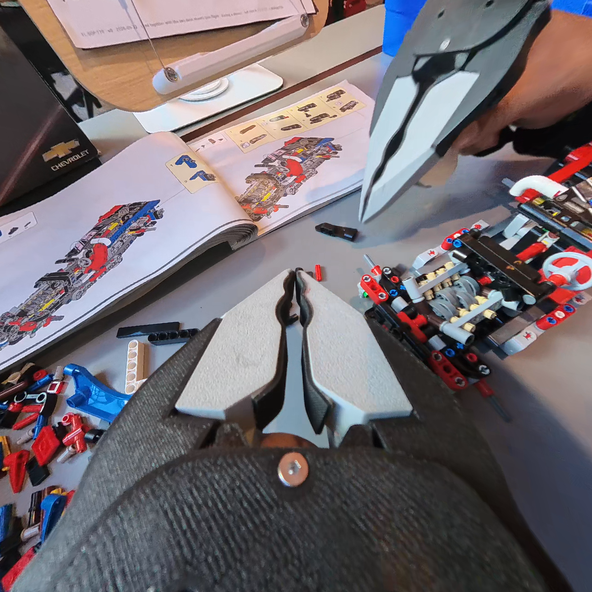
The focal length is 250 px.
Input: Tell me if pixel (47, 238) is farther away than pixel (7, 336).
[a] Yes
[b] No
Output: a
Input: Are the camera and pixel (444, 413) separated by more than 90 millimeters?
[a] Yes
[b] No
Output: b
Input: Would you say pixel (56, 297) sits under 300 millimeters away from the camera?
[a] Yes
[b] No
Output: a
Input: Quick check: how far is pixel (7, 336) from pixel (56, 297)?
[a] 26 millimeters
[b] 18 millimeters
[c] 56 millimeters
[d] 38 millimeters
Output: d
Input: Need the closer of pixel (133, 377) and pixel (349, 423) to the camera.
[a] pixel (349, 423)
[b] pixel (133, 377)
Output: a
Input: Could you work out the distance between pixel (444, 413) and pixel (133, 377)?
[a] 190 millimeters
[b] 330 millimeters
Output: a
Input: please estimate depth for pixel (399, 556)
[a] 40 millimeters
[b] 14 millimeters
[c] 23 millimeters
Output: a
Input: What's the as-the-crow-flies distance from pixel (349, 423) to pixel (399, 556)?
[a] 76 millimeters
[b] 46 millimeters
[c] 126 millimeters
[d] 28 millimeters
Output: d
